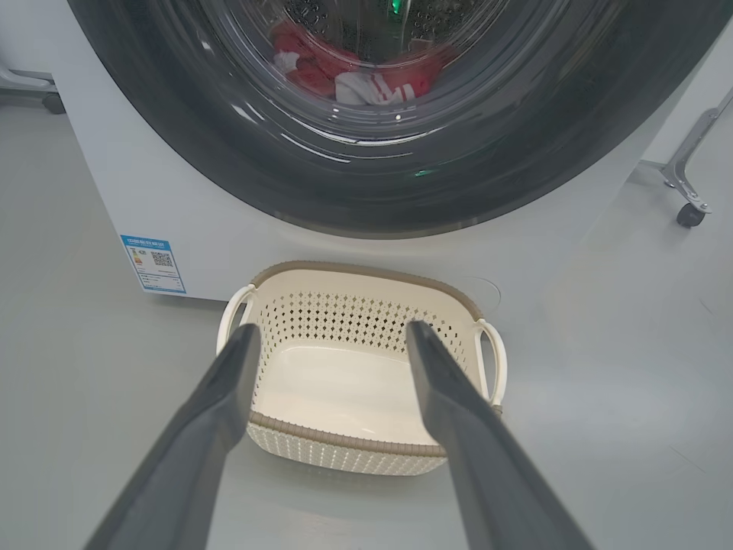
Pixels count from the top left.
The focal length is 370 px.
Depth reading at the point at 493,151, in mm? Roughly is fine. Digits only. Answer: 349
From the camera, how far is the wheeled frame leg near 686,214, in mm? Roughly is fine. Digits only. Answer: 966
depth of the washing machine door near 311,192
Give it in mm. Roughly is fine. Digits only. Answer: 374
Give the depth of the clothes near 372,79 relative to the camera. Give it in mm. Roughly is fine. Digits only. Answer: 391
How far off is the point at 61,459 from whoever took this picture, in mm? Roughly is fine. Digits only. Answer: 375
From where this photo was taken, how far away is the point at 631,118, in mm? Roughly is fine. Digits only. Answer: 319
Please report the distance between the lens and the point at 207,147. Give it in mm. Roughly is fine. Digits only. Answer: 340
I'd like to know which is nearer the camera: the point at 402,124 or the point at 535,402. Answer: point at 402,124
